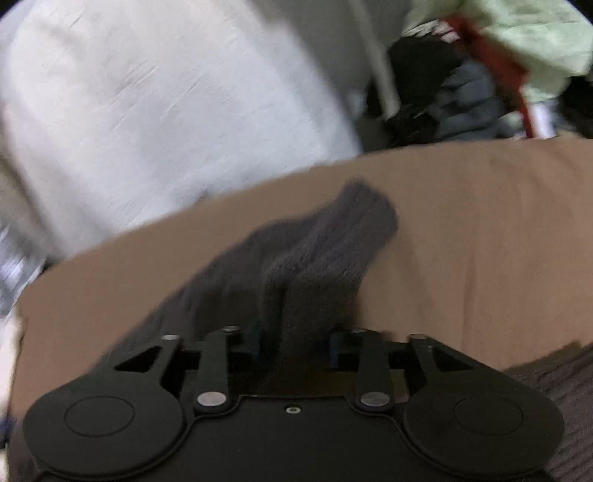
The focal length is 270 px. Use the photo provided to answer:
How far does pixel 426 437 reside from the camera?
0.041 meters

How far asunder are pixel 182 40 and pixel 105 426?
484 millimetres

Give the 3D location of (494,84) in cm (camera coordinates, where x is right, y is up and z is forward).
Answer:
(38.1, 32.5, 33.0)

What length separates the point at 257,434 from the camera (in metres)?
0.046

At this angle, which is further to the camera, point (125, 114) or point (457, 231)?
point (125, 114)

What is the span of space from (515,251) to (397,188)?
102mm

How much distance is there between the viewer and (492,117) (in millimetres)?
351

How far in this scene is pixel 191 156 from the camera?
0.439 metres

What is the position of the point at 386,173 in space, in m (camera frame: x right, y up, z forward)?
(0.079, 0.070, 0.212)

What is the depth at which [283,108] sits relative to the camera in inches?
15.27

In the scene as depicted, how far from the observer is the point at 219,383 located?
2.47 inches

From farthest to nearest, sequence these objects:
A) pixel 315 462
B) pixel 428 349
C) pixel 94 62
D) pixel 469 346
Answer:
pixel 94 62
pixel 469 346
pixel 428 349
pixel 315 462

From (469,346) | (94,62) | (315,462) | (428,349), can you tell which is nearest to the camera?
(315,462)

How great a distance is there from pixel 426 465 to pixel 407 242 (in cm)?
15.1

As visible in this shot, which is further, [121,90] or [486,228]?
[121,90]

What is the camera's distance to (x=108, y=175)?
1.487 feet

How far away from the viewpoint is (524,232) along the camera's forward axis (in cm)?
13.6

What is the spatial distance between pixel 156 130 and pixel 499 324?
0.528 metres

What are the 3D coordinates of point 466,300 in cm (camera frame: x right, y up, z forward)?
(10.1, -2.4, 13.3)

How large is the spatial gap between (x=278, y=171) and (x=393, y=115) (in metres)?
0.284

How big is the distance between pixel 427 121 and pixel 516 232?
0.409m

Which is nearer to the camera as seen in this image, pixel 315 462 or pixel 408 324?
pixel 315 462

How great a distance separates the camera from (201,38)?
0.310 meters
